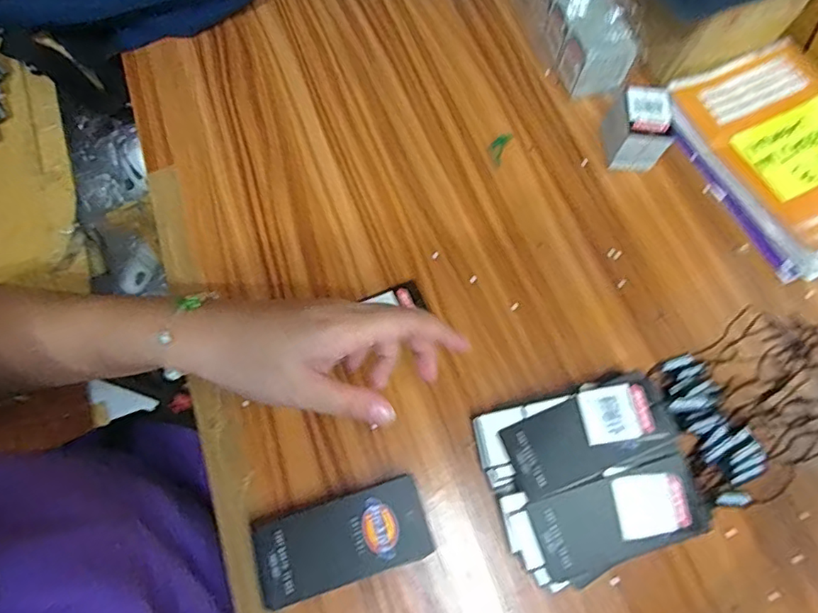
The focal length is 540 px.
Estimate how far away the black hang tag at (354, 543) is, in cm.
35.7
